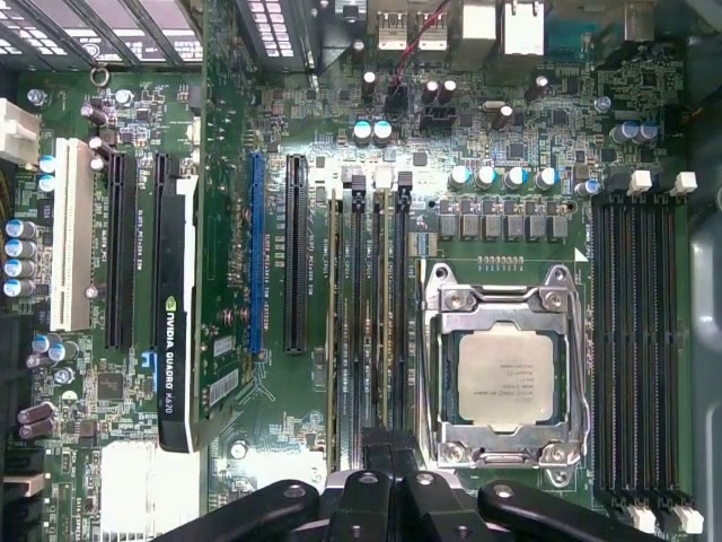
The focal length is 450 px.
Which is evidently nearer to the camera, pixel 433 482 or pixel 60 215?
pixel 433 482

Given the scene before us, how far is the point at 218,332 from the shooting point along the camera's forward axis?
15.5 cm

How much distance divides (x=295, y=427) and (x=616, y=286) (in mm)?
164

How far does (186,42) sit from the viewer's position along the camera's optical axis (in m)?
0.191

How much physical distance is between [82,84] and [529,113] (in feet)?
0.705

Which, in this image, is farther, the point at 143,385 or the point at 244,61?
the point at 143,385

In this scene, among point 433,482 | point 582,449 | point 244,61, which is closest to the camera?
point 433,482

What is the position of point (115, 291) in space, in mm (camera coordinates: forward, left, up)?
(203, 111, -6)

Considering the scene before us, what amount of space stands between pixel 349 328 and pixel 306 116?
0.335ft

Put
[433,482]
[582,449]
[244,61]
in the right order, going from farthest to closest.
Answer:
1. [582,449]
2. [244,61]
3. [433,482]

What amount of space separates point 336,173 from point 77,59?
130 mm

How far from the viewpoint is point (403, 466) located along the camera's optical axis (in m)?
0.130

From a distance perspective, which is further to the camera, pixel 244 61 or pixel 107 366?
pixel 107 366

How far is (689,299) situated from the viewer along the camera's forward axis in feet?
0.689

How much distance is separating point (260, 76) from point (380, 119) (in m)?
0.061

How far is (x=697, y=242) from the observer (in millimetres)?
210

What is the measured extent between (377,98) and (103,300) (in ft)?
0.528

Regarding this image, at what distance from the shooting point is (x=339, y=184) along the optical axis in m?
0.191

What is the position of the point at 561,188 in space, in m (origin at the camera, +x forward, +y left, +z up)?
(0.212, -0.096, 0.043)

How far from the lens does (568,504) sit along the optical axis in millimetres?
102

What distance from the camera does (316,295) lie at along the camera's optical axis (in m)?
0.209

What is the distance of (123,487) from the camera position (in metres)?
0.195

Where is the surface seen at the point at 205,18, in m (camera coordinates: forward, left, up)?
(0.143, 0.049, 0.084)
